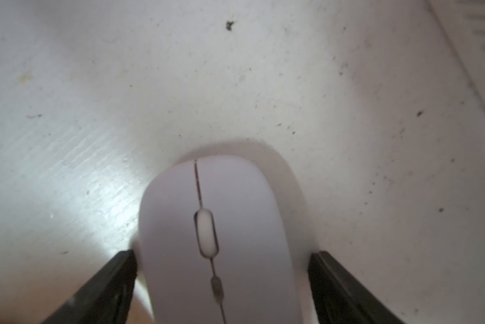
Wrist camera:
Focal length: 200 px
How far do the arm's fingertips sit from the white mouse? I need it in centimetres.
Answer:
2.1cm
